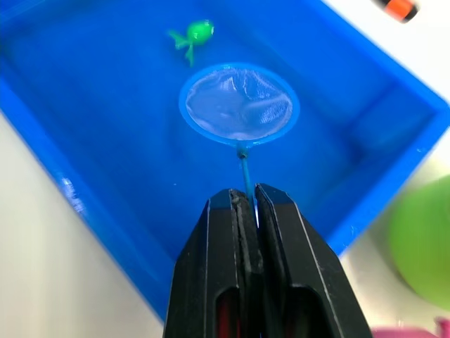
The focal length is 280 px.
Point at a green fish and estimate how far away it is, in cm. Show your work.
Position in the image: (200, 31)
Edge pixels: (180, 49), (213, 31)
Apparent span = √((213 − 180)² + (49 − 31)²) = 38 px
Physical span ≈ 3.1 cm
Distance = focal length × physical span / apparent span = 280 × 3.1 / 38 = 22.8 cm
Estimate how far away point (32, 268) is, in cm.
17.1
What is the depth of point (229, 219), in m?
0.070
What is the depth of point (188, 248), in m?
0.066
